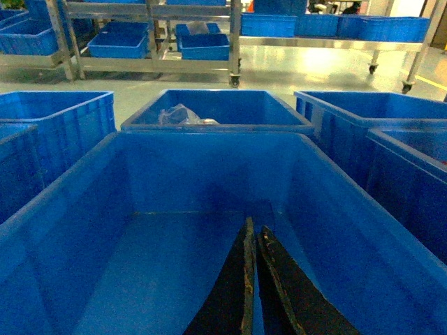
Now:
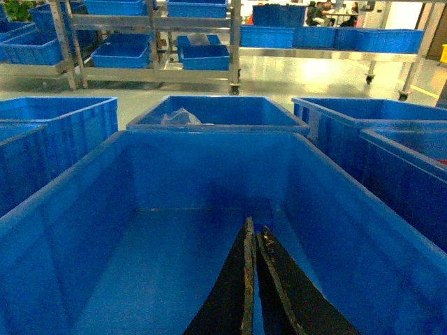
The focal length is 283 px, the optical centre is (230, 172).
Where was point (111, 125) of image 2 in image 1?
[107, 121]
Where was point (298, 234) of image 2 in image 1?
[301, 241]
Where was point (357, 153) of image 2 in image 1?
[364, 153]
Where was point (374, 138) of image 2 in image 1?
[381, 139]
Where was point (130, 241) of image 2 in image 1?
[127, 249]
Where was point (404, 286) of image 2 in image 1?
[422, 320]
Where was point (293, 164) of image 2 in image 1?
[297, 167]
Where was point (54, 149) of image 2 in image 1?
[46, 149]
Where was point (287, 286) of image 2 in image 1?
on the gripper
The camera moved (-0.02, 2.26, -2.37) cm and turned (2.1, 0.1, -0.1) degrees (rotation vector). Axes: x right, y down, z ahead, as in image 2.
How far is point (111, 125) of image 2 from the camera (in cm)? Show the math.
Match in image 1: (107, 121)
Lens distortion: small
Corrected for the turn = (107, 121) rotated by (-2.1, -0.1, 0.1) degrees = (107, 131)
Disparity in y = 131 - 125 = 6 px, too small to triangulate
Depth ~ 89.9 cm
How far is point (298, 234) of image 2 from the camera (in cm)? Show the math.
Match in image 1: (301, 241)
Lens distortion: small
Corrected for the turn = (301, 241) rotated by (-2.1, -0.1, 0.1) degrees = (301, 252)
Disparity in y = 252 - 234 = 18 px
Pixels from centre = 252 - 172 = 80 px
Depth = (focal length * move down - pixels from centre * move ahead) / disparity = (283 * 2.26 - 80 * (-2.37)) / 18 = (639.58 - (-189.6)) / 18 = 829.18 / 18 = 46.1 cm
